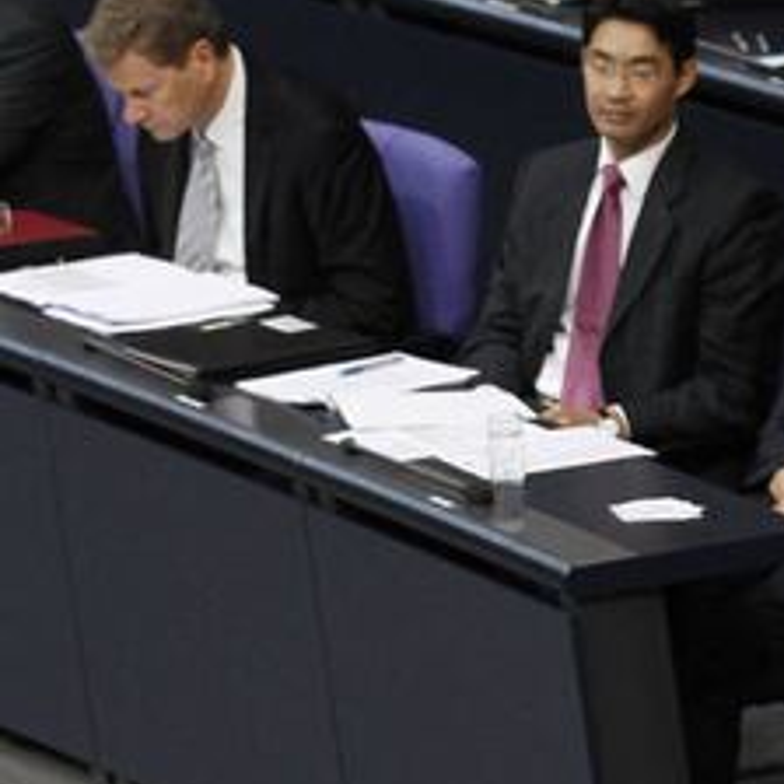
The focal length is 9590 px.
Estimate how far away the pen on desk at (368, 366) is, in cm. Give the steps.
Opposite edges: (340, 373), (404, 358)
Real size ≈ 10.6 cm
Size in the image = √((404 − 340)² + (373 − 358)²) = 66 px
Distance from the camera = focal length × real size ÷ size in the image = 9590 × 10.6 ÷ 66 = 1540.2 cm
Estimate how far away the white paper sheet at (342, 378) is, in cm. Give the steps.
Opposite edges: (236, 386), (476, 375)
Real size ≈ 37.8 cm
Size in the image = √((476 − 236)² + (386 − 375)²) = 240 px
Distance from the camera = focal length × real size ÷ size in the image = 9590 × 37.8 ÷ 240 = 1510.4 cm
